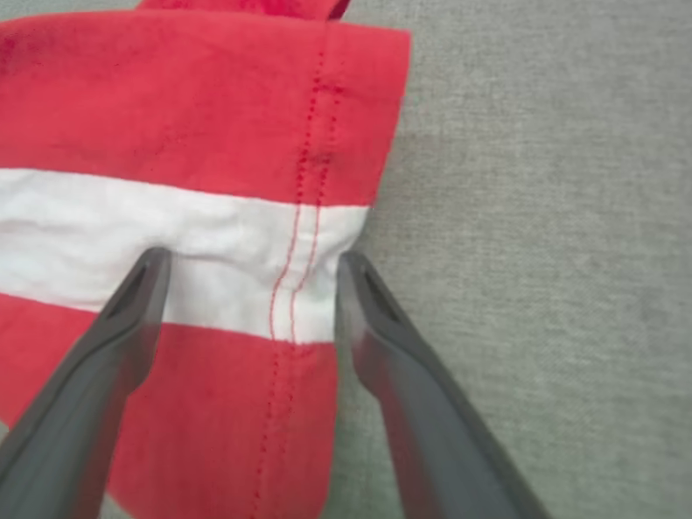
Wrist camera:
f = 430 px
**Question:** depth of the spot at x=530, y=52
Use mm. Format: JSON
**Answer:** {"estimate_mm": 155}

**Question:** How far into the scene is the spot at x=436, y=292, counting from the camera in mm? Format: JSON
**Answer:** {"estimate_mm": 125}

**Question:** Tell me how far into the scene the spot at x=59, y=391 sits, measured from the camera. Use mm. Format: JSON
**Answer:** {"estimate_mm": 60}

